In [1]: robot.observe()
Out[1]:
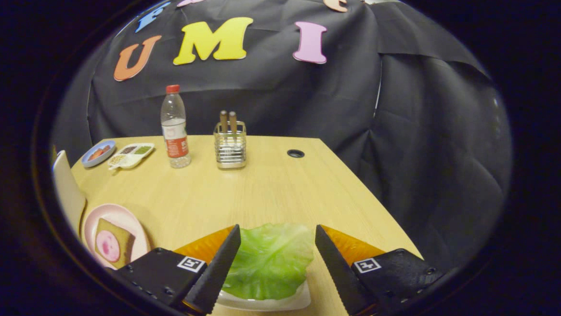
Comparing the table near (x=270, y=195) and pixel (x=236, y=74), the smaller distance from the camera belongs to the table near (x=270, y=195).
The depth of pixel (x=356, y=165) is 87cm.
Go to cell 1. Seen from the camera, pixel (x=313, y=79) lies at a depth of 65cm.
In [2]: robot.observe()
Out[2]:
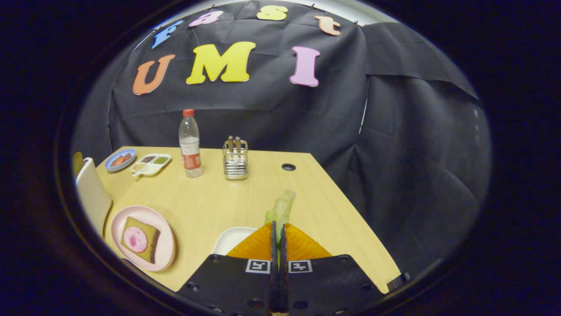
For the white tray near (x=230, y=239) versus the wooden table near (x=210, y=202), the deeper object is the wooden table.
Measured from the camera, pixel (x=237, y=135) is 73cm away.
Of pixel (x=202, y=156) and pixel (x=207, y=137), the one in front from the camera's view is pixel (x=202, y=156).
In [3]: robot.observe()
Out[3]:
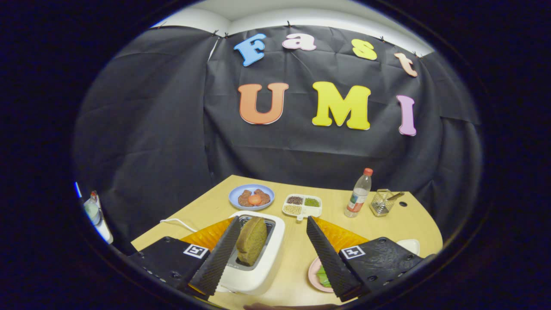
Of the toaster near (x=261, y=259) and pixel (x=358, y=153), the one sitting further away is pixel (x=358, y=153).
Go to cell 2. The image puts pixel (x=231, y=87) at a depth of 60cm.
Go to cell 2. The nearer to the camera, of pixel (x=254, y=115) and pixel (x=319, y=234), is pixel (x=319, y=234).
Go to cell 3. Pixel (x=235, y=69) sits 75cm from the camera.
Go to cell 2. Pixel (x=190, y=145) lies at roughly 34cm from the camera.
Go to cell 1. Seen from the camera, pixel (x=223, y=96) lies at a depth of 62cm.
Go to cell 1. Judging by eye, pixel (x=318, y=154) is 53cm from the camera.
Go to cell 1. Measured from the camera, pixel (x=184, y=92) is 55cm away.
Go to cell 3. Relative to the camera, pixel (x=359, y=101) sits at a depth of 67cm.
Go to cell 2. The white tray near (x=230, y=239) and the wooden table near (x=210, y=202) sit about 14cm from each other.
